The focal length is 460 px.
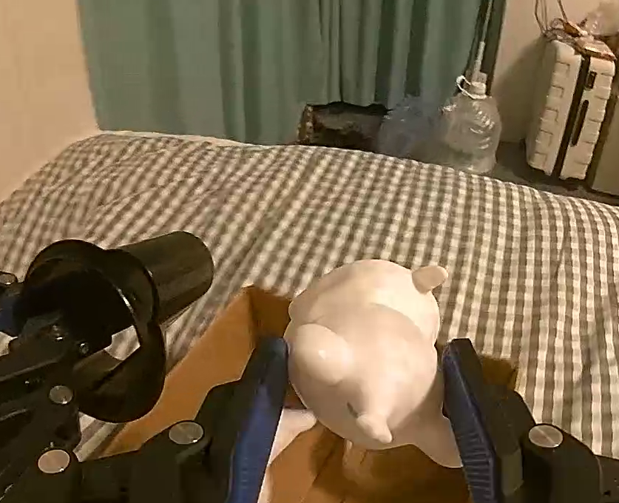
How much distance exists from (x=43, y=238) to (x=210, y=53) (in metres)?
1.019

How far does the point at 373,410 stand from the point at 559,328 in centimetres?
39.4

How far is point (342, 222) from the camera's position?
1.846 feet

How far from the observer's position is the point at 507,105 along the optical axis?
6.813 ft

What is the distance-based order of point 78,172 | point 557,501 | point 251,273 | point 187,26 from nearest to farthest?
point 557,501, point 251,273, point 78,172, point 187,26

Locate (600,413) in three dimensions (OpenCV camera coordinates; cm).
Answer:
(25.0, 14.7, 32.6)

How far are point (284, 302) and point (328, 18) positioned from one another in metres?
2.104

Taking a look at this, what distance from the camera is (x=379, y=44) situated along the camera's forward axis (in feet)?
7.105

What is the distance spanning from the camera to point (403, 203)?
1.910ft

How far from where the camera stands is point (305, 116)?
2217 millimetres

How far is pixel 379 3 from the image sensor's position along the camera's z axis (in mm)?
2015

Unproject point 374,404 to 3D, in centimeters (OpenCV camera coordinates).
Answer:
(1.4, 3.6, 10.2)

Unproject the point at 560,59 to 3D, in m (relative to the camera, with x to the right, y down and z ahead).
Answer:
(1.002, -0.779, 1.540)

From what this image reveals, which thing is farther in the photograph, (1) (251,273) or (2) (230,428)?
(1) (251,273)

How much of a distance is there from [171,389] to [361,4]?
7.269ft

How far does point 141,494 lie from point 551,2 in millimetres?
2334

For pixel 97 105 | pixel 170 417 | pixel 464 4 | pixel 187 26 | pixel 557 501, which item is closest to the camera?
pixel 557 501

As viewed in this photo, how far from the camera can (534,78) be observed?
1.942 metres

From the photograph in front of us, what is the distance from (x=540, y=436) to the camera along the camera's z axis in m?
0.078

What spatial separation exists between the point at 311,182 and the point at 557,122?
5.135 feet

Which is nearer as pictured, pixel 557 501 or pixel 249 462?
pixel 557 501

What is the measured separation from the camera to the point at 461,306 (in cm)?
45.2

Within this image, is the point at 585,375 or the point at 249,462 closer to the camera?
the point at 249,462
